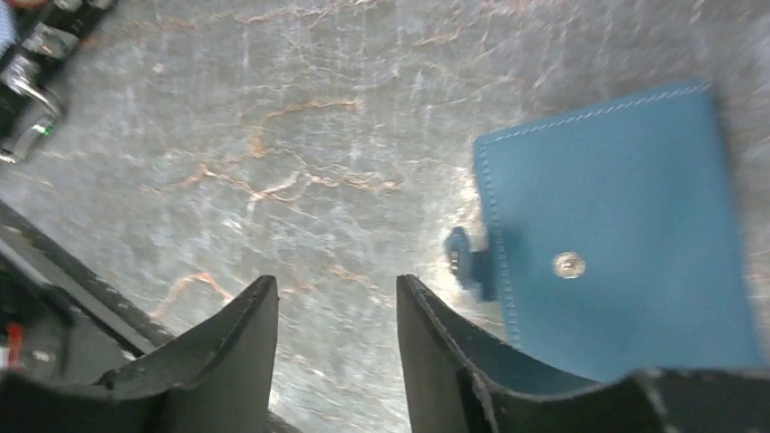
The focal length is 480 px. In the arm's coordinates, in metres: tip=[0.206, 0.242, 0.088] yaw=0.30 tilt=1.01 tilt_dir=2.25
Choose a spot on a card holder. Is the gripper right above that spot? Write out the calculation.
Card holder: pixel (614, 275)
Spot straight below the gripper: (427, 270)
Gap right in the image ≈ 0.074 m
Gap up in the image ≈ 0.002 m
Image right, in the arm's axes = (cos(yaw), sin(yaw)) = (cos(0.30), sin(0.30)) = (0.955, 0.296)
Image up, in the arm's axes = (-sin(yaw), cos(yaw)) = (-0.296, 0.955)
Move = gap right × image right + gap up × image up = 0.074 × (0.955, 0.296) + 0.002 × (-0.296, 0.955) = (0.070, 0.024) m
Goal = tip + move = (0.206, 0.242) + (0.070, 0.024) = (0.276, 0.266) m
Distance to move = √(0.070² + 0.024²) = 0.074 m
Lined up (within 0.02 m)? 0.074 ≥ 0.02, so no
